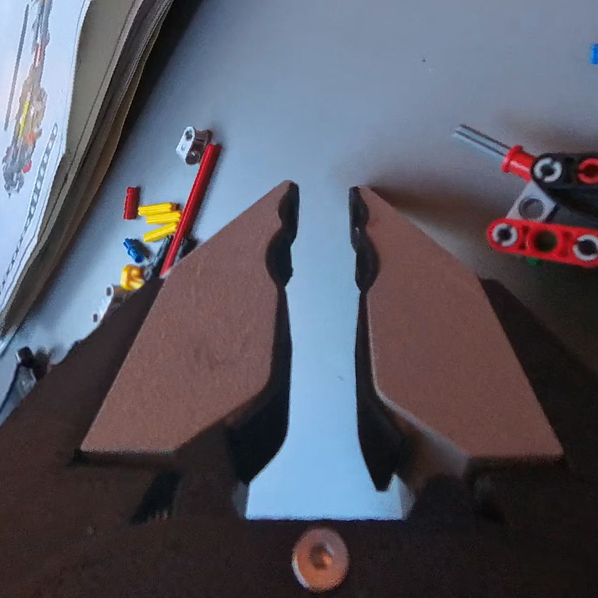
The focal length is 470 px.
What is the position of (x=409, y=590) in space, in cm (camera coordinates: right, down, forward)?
(1.1, 2.9, 5.2)

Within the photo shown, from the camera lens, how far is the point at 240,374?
7.8cm

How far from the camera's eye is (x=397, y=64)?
0.139m

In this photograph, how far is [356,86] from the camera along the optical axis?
0.487 ft

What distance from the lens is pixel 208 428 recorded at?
2.80 inches

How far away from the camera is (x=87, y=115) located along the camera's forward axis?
0.208 metres

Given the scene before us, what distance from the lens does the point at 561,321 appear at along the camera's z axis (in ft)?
0.385

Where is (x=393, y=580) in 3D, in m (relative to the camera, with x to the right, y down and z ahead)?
(0.010, 0.028, 0.053)

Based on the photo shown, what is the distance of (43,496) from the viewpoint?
0.215ft

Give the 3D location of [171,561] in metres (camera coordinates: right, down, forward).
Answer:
(-0.013, 0.027, 0.055)

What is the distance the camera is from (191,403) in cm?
7.5

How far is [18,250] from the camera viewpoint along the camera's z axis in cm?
26.1
